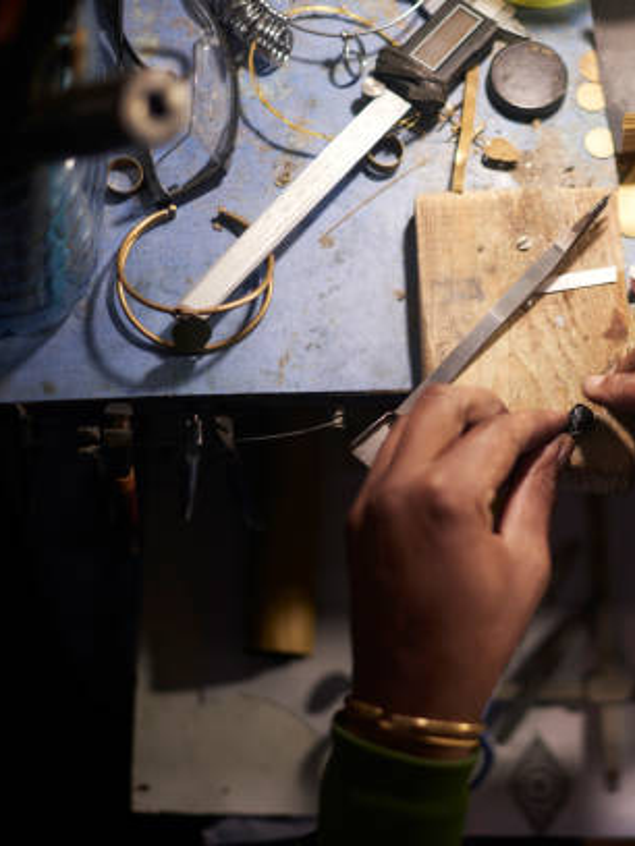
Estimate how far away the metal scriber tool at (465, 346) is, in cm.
83.5
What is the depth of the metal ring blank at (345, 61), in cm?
89.2
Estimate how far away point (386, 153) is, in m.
0.88
